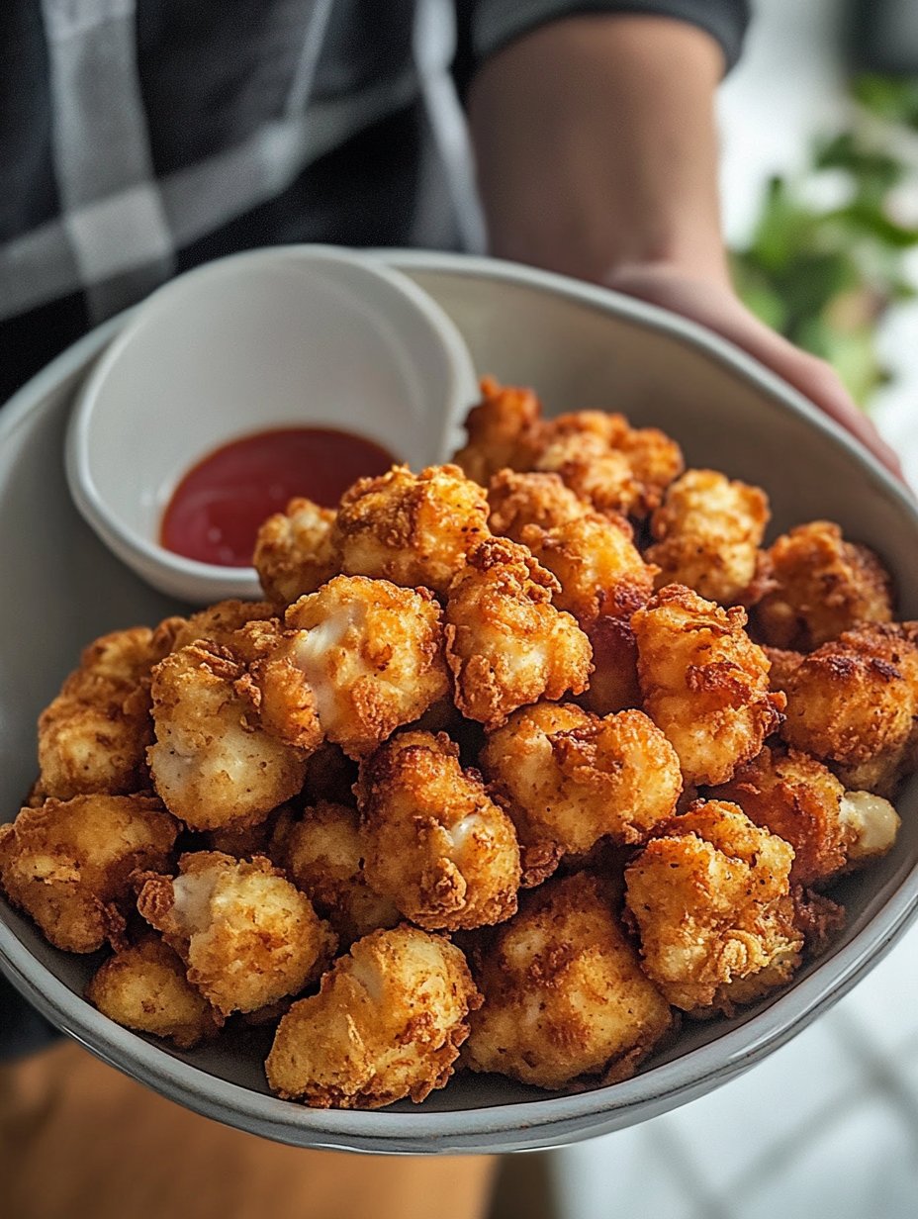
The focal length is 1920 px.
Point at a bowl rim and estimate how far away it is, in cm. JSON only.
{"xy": [147, 314], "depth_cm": 46.7}
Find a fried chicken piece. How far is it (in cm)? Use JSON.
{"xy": [376, 1024], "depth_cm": 34.3}
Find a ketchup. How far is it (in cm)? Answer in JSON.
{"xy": [262, 487], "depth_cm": 47.5}
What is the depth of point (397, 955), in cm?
34.6
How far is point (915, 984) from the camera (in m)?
0.663
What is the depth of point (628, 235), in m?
0.508
